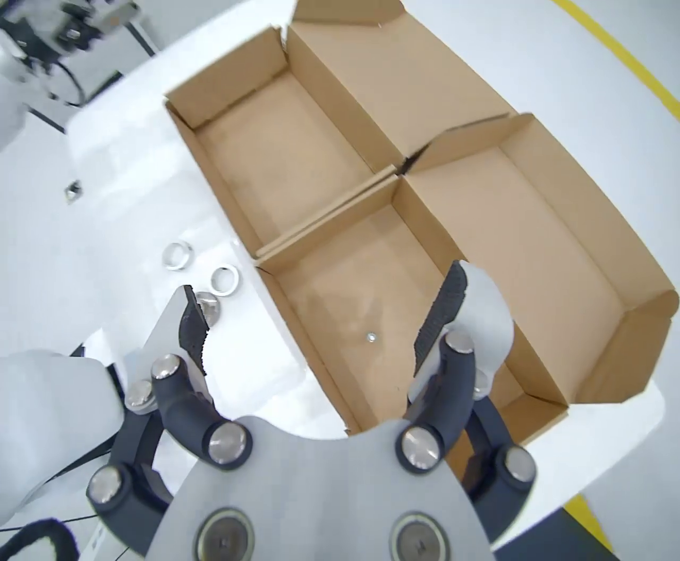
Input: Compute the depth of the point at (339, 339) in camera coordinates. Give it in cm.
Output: Approximately 34.9cm.
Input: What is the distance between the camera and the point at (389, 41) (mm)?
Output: Approximately 448mm.
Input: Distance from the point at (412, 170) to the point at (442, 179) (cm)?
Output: Approximately 4.8cm.
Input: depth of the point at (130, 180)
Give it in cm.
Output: Approximately 45.3cm.
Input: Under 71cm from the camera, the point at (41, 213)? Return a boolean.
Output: False
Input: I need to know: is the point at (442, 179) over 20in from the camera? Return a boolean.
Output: False
